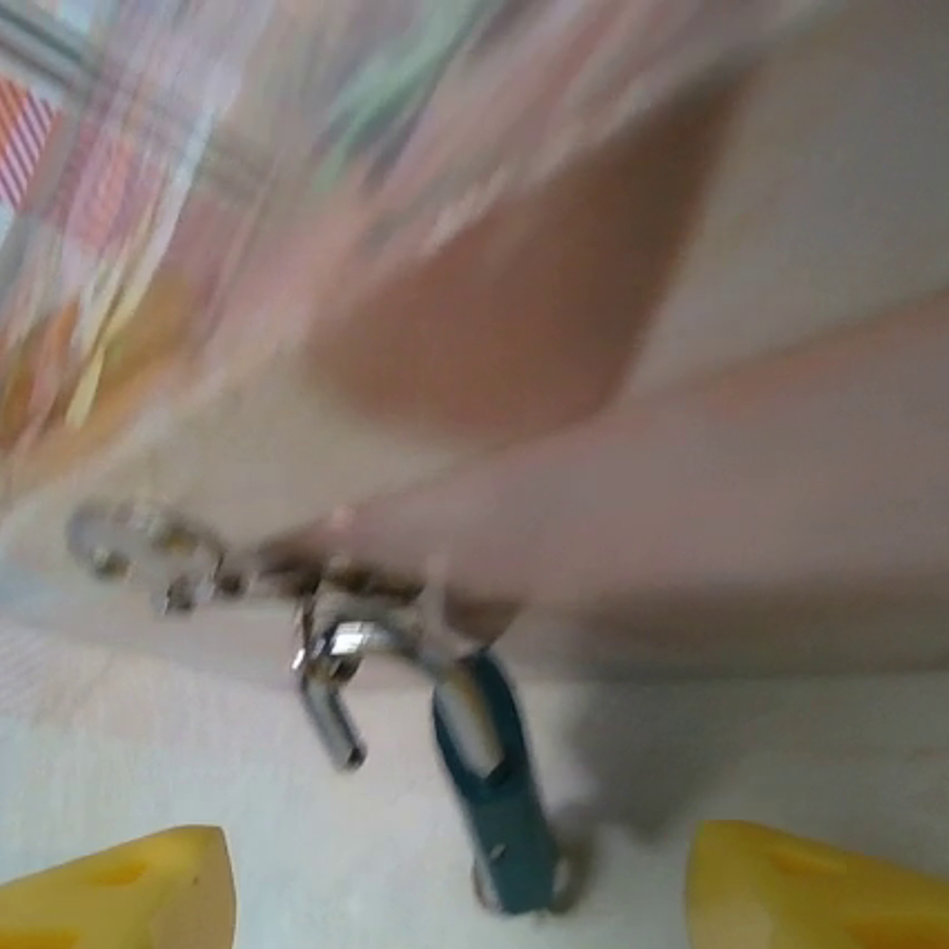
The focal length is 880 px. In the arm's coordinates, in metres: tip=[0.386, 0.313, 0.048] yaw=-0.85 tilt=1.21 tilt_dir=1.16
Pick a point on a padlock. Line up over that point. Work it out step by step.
Padlock: at (493, 785)
Where the gripper would land: (674, 903)
Offset right in the picture ≈ -0.004 m
Offset up in the picture ≈ 0.011 m
Picture right, in the arm's axes = (cos(yaw), sin(yaw)) = (cos(-0.85), sin(-0.85)) = (0.660, -0.751)
Picture up, in the arm's axes = (-sin(yaw), cos(yaw)) = (0.751, 0.660)
Move = offset right · picture right + offset up · picture up = -0.004 · (0.660, -0.751) + 0.011 · (0.751, 0.660) = (0.006, 0.010) m
New position = tip + move = (0.386, 0.313) + (0.006, 0.010) = (0.392, 0.323) m
Length of the move = √(0.006² + 0.010²) = 0.012 m
Already lined up (within 0.02 m)? 0.012 < 0.02, so yes
